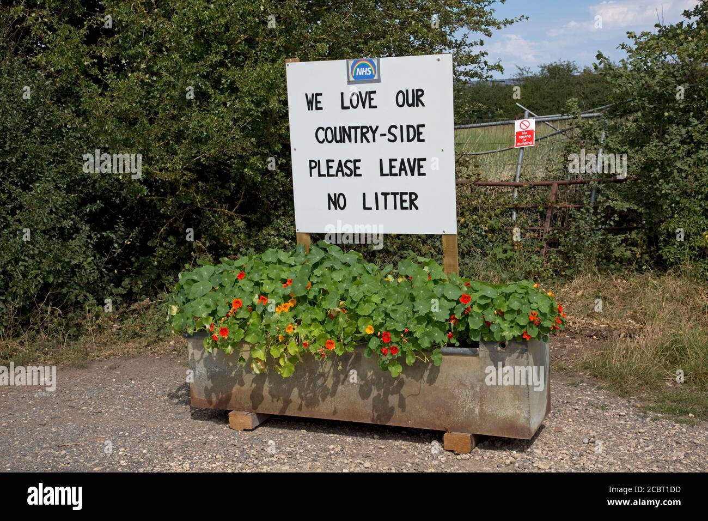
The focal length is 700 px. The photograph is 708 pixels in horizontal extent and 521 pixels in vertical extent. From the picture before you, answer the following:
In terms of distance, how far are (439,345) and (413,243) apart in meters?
4.23

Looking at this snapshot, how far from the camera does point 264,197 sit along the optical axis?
7.98 meters

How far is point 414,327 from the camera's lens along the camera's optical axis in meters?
3.93

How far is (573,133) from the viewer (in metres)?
8.16

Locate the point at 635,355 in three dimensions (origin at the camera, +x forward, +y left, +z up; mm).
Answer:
(5391, -2159, -725)

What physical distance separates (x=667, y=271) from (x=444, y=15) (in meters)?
4.51

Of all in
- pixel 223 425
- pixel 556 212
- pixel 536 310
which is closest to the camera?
pixel 536 310

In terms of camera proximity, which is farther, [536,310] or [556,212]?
[556,212]

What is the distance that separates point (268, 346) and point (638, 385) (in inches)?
110

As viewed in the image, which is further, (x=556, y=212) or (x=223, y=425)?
(x=556, y=212)

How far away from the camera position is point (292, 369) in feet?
13.8

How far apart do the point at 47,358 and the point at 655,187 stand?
20.3 ft

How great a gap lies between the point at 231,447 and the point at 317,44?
476 cm

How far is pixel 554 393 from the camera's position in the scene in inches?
201

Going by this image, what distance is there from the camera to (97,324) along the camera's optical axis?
7.05 metres

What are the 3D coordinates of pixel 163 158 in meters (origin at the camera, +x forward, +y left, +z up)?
(6.81, 1.84, 0.98)

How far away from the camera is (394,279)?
15.3 feet

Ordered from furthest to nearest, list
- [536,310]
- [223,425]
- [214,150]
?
[214,150] → [223,425] → [536,310]

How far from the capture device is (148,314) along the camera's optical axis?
7445mm

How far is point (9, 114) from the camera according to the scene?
21.3 feet

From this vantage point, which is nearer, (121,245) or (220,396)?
(220,396)

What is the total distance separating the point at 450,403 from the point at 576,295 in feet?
12.2

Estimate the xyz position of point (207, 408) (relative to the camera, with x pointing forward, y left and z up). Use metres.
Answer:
(4.77, 0.99, -1.00)
